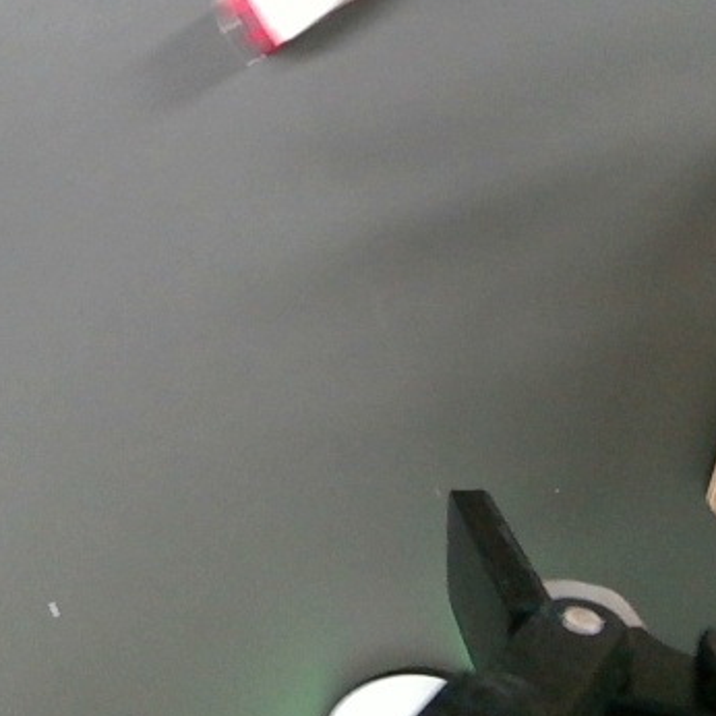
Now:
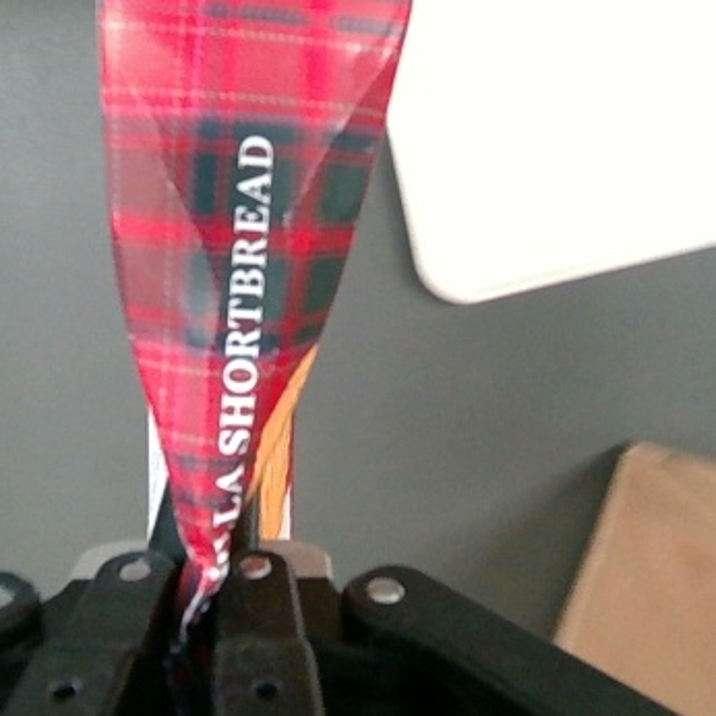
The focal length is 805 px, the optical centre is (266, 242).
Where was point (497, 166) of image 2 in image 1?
out of view
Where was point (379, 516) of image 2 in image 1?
[598, 172]
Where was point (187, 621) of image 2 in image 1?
on the gripper
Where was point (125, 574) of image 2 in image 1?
on the gripper
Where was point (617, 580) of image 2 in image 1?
out of view
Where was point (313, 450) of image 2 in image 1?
[531, 116]
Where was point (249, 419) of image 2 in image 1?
moved
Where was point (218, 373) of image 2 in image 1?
moved
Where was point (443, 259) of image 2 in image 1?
out of view
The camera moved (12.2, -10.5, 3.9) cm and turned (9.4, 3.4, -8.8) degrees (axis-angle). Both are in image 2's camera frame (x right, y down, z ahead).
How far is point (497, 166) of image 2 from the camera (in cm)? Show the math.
Match in image 1: out of view, so can't triangulate
Depth by eye ≈ 49.7 cm
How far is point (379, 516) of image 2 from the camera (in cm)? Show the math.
Match in image 1: (598, 172)
Lens distortion: small
Corrected for the turn = (598, 172) rotated by (-9.4, -3.4, 8.8) degrees = (541, 351)
Shift in y = 351 - 516 = -165 px
Pixels from centre = 351 - 242 = 109 px
Depth = (focal length * move down - pixels from centre * move ahead) / shift = (805 * (-10.5) - 109 * 3.9) / (-165) = (-8452.5 - 425.1) / (-165) = -8877.6 / (-165) = 53.8 cm
